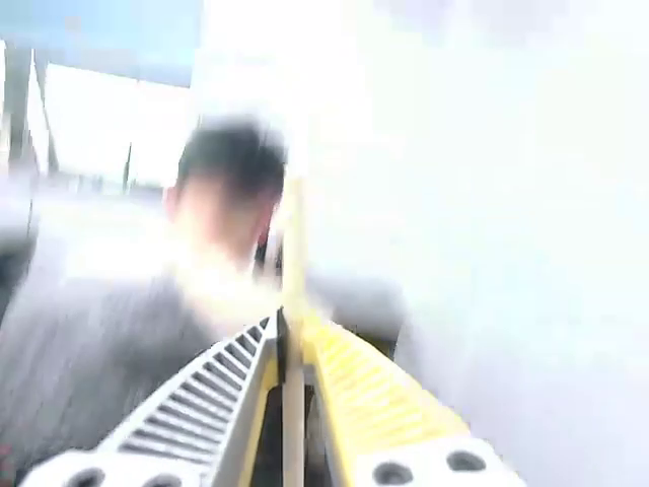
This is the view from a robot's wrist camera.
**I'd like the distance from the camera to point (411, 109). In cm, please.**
Around 156 cm.

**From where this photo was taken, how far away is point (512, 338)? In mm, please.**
Point (512, 338) sits about 1247 mm away.

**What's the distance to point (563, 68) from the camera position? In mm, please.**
It's 1157 mm away.

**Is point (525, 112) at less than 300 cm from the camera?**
yep

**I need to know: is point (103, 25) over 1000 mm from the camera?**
yep

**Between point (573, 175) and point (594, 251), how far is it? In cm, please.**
My estimate is 20 cm.

